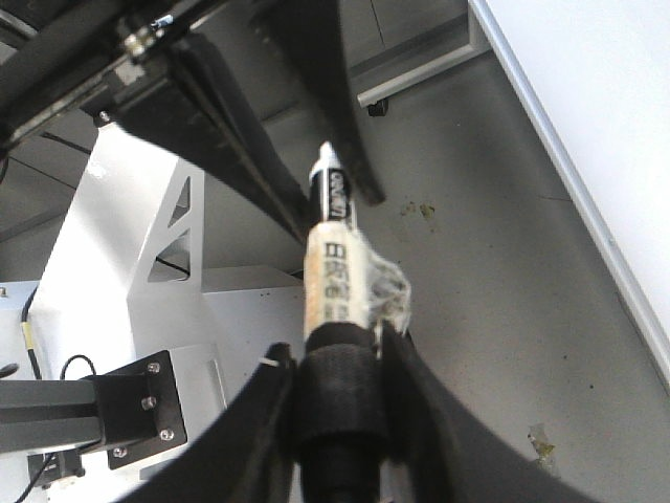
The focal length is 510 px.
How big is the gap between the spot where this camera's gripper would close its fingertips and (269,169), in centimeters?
6.9

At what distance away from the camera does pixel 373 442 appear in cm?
7.4

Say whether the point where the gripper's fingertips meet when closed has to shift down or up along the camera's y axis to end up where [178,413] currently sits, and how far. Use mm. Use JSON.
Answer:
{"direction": "down", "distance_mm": 100}

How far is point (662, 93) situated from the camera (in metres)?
0.36

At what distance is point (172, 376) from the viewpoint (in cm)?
40.2

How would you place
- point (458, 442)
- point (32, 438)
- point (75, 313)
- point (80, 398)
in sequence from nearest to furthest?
point (458, 442)
point (32, 438)
point (80, 398)
point (75, 313)

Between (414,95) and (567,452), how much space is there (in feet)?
2.70

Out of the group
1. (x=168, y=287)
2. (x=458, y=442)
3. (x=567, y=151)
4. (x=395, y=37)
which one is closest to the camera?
(x=458, y=442)

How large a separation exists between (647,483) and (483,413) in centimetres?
28.7

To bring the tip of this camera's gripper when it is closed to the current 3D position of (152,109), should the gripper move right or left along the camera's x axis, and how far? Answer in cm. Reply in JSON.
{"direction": "left", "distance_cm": 5.0}

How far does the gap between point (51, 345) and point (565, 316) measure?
2.890 feet

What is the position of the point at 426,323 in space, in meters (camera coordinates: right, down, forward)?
(0.199, 0.176, 1.085)

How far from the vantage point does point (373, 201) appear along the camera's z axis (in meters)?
0.17

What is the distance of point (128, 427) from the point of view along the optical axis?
367 mm

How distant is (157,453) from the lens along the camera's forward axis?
38.8 cm

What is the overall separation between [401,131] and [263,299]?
0.65 meters

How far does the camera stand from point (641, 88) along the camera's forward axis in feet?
1.21

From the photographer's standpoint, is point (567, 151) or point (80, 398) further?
point (567, 151)

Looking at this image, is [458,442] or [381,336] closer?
[458,442]

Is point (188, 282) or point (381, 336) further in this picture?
point (188, 282)

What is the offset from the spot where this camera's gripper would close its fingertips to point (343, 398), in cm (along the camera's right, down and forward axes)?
(-0.1, -0.5, -2.8)

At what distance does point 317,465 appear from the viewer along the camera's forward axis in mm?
68

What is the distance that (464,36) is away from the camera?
3.884 ft

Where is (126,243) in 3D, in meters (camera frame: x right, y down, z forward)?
(-0.207, 0.004, 0.521)

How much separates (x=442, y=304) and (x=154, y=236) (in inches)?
28.04

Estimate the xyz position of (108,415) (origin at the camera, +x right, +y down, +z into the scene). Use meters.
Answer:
(-0.152, 0.119, 0.353)

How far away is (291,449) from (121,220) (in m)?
0.49
